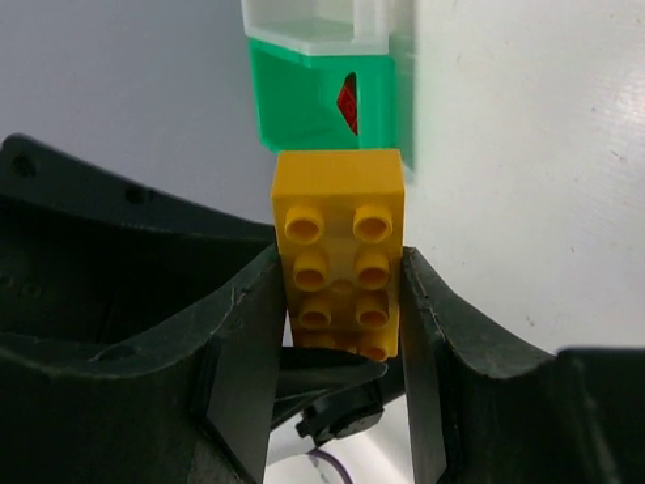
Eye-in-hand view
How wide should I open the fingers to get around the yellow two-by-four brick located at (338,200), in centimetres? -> 3.1 cm
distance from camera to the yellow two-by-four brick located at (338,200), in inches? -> 4.8 in
